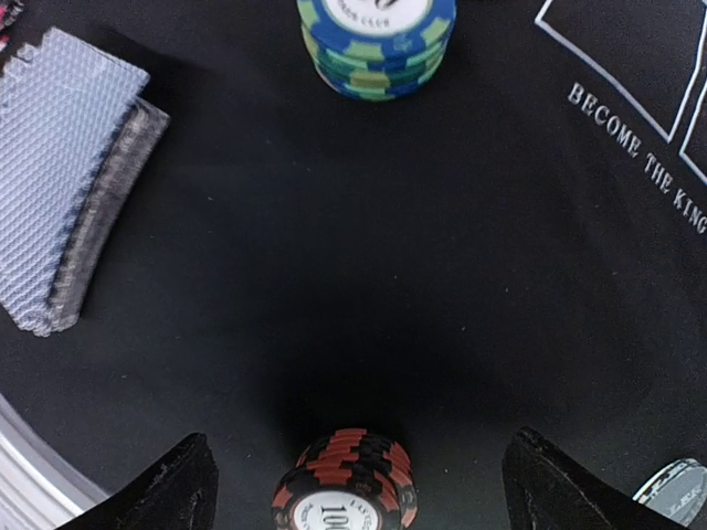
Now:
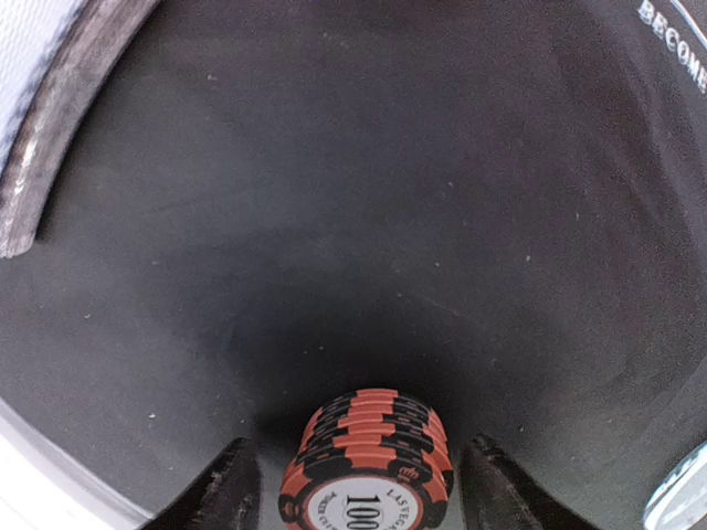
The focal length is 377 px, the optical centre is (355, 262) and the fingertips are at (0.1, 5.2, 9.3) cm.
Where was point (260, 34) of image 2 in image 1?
[245, 163]
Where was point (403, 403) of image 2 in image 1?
[369, 438]
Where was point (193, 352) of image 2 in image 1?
[208, 403]
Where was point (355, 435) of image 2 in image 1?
[325, 461]
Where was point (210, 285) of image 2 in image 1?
[221, 354]
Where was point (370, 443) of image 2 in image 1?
[333, 465]
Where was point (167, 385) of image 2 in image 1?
[187, 428]
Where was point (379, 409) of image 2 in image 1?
[349, 443]
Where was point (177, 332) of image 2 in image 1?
[195, 388]
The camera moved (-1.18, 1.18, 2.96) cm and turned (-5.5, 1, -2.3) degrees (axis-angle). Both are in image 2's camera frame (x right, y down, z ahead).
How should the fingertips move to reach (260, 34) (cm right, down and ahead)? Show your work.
In image 1: (245, 163)
Lens distortion: too large to triangulate
Depth by eye ~ 7.7 cm
Right of the camera ~ -2.3 cm
Down from the camera ~ -5.4 cm
From the fingertips = (right, down, depth) - fingertips = (-2.3, -5.4, 7.7) - (0.1, 5.2, 9.3) = (-2.4, -10.6, -1.6) cm
Is that point where the fingertips would close? no
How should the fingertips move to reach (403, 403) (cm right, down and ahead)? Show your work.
In image 1: (369, 438)
Lens distortion: large, but it mostly cancels out here
With the camera's turn undone = (369, 438) rotated by (5.5, -1, 2.3) degrees = (356, 396)
Shift in x = 356 - 403 = -47 px
Pixels from centre = 356 - 355 = 1 px
Depth = (focal length * move right - pixels from centre * move ahead) / shift = (377 * (-1.18) - 1 * 2.96) / (-47) = (-444.86 - 2.96) / (-47) = -447.82 / (-47) = 9.5 cm
Right of the camera ~ 1.3 cm
Down from the camera ~ 3.8 cm
From the fingertips = (right, down, depth) - fingertips = (1.3, 3.8, 9.5) - (0.1, 5.2, 9.3) = (1.2, -1.4, 0.2) cm
Is that point where the fingertips would close? maybe
